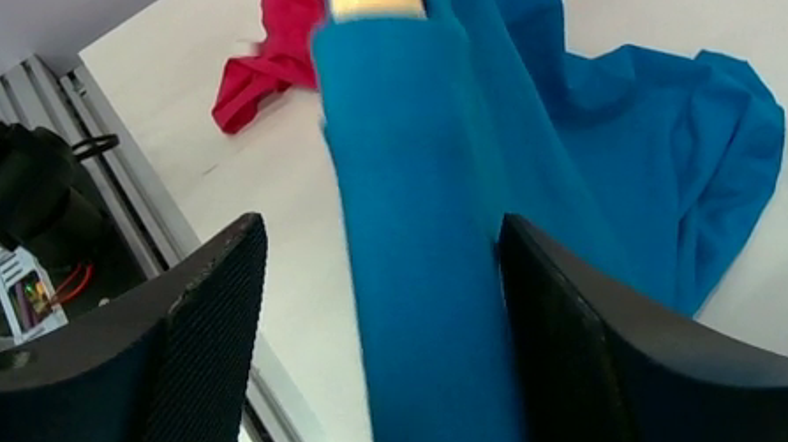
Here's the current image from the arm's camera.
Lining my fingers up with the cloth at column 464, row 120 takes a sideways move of 0.6 in right.
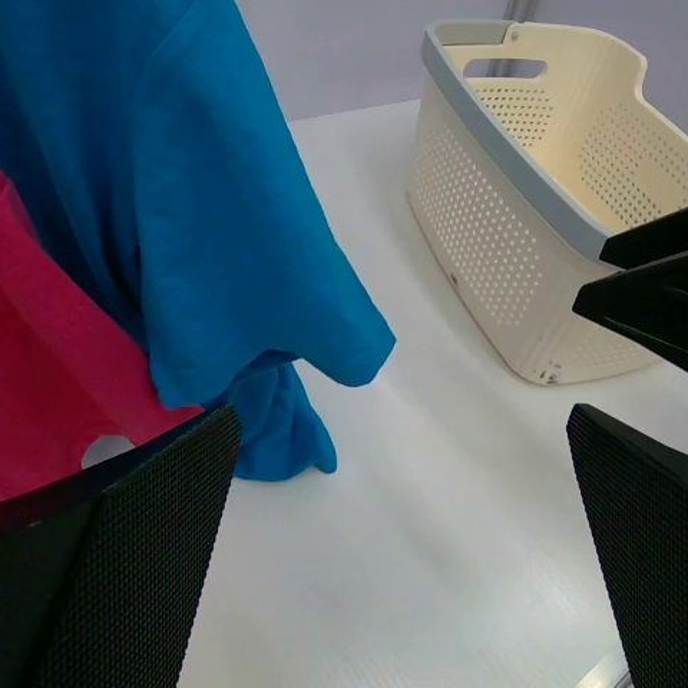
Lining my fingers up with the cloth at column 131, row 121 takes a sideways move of 3.9 in left.
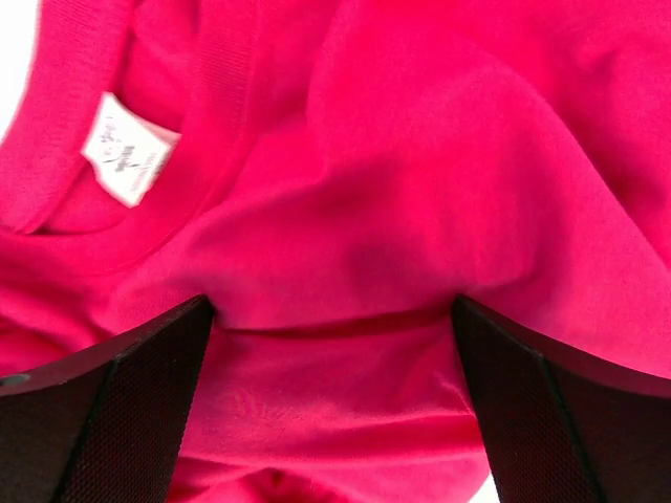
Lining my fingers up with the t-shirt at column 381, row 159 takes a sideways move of 0.6 in right.
